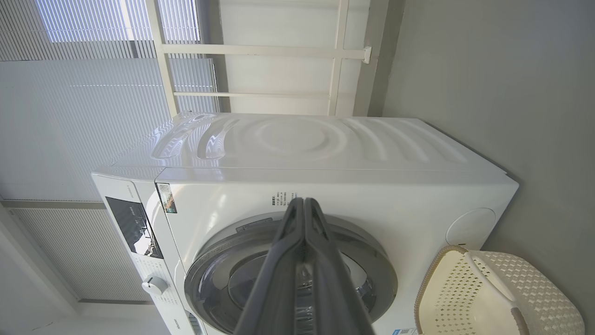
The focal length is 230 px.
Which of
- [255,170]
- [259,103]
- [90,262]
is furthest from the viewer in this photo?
[90,262]

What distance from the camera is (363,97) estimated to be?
1045 millimetres

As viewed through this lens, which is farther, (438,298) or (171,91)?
(171,91)

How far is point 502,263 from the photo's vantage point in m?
0.34

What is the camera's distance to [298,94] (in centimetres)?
101.7

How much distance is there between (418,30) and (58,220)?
1.89 meters

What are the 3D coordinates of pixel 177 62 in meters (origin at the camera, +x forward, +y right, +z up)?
(0.879, -0.462, 0.405)

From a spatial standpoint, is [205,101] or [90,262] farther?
[90,262]

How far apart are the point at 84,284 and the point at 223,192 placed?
71.49 inches

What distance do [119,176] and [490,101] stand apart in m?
0.75

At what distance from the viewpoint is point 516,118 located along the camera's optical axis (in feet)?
1.43

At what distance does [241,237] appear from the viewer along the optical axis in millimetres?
370

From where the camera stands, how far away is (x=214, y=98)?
3.215ft

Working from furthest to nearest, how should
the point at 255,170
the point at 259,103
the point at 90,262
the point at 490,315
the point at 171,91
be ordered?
the point at 90,262, the point at 259,103, the point at 171,91, the point at 490,315, the point at 255,170

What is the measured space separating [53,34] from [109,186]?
0.93 meters

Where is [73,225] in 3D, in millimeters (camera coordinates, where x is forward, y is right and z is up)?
(1166, -1190, -323)

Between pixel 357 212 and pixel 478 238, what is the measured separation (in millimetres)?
284

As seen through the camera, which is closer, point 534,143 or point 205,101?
point 534,143

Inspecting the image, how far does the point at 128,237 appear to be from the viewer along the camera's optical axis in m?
0.40

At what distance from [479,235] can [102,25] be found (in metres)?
1.32

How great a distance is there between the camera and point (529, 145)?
1.347ft

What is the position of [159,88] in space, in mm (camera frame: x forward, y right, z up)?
(912, -553, 314)

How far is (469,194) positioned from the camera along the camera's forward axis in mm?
398
